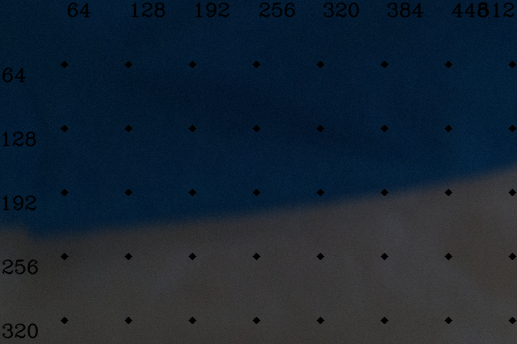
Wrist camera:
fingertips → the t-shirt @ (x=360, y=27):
0.098 m
